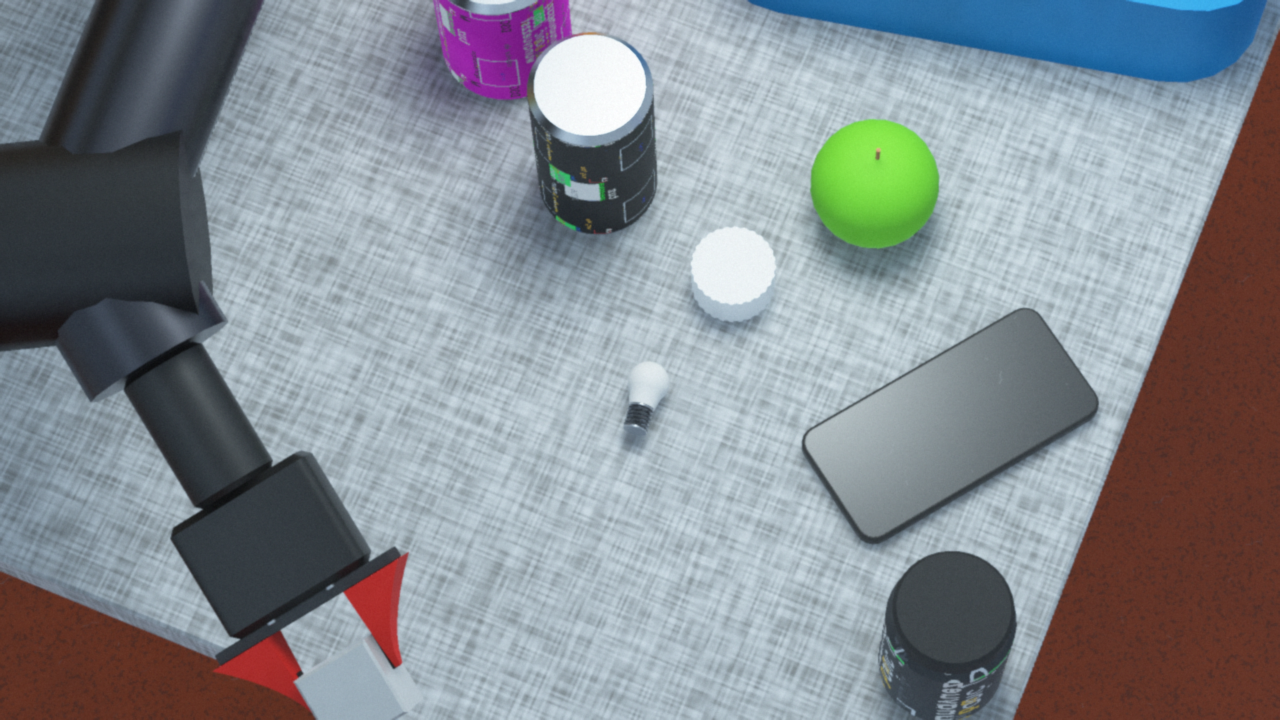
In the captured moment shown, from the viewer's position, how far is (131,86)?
145.0cm

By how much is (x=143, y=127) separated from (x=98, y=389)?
127 millimetres

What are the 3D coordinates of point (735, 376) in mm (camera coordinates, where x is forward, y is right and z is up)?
(1643, 52, -9)

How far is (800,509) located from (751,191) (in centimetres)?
18.8

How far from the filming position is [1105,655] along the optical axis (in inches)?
99.94

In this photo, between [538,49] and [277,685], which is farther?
[538,49]

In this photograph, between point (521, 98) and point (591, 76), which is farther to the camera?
point (521, 98)

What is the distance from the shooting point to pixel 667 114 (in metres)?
1.703

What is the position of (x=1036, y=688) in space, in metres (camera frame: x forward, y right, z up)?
(2.530, 0.331, -0.275)

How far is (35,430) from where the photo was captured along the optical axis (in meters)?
1.642

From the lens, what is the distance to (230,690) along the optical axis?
2546 mm

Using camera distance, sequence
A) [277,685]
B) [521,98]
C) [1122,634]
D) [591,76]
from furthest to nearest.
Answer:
[1122,634] > [521,98] > [591,76] > [277,685]

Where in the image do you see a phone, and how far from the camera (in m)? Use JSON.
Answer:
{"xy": [949, 425], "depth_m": 1.621}

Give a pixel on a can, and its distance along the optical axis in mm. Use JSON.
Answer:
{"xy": [593, 132], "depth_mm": 1564}

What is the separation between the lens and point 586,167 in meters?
1.591

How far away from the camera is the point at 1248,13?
1648 mm

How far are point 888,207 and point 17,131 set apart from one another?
0.495 m

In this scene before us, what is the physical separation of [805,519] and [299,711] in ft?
3.346

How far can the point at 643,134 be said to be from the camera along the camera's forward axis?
1.587 meters
